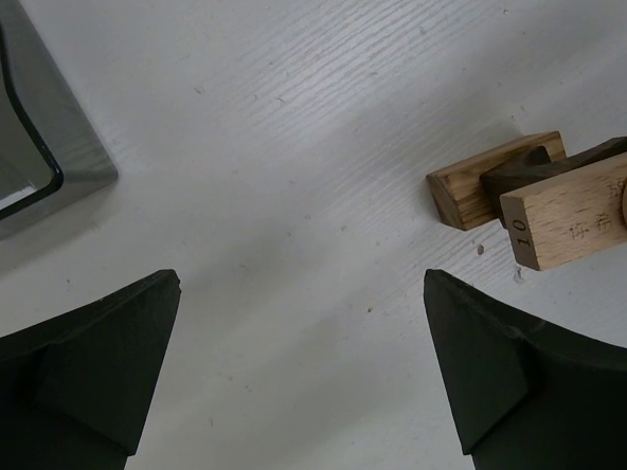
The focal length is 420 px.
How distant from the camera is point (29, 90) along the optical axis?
0.157 metres

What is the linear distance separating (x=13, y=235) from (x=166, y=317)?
0.130 m

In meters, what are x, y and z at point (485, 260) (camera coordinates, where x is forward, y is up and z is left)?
(0.232, -0.015, -0.097)

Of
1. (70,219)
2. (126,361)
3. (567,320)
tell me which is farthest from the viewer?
(567,320)

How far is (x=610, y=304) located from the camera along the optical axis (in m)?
0.241

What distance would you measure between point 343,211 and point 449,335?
0.110 meters

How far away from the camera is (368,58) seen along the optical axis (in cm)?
21.2

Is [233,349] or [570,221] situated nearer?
[570,221]

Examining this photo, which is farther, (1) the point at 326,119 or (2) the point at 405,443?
(2) the point at 405,443

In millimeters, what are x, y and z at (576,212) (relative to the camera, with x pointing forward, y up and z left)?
(124, 7, -79)

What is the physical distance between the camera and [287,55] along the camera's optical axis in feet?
0.685

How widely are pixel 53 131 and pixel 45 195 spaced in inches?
1.12

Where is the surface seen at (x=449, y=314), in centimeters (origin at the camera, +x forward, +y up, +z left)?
(12.4, -2.4, -4.1)

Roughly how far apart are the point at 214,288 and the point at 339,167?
93mm

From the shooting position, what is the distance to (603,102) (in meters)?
0.223

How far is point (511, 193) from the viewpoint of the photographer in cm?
12.9

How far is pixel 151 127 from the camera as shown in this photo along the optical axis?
20.9 cm

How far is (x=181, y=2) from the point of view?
0.662 feet

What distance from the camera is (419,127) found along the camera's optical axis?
0.716 ft

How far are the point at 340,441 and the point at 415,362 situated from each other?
64 millimetres

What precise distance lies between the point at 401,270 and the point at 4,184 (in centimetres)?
21.1

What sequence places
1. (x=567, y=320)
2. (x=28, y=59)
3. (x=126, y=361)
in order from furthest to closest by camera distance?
(x=567, y=320) > (x=28, y=59) > (x=126, y=361)

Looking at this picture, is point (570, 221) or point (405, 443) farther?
point (405, 443)
